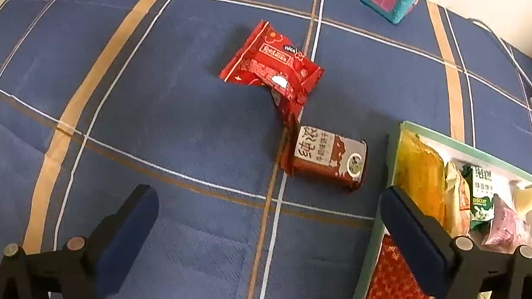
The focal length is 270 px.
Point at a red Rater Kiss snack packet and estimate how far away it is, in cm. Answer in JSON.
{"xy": [269, 60], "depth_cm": 23.2}
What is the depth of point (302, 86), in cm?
25.9
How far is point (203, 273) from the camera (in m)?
0.18
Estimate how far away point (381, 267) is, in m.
0.16
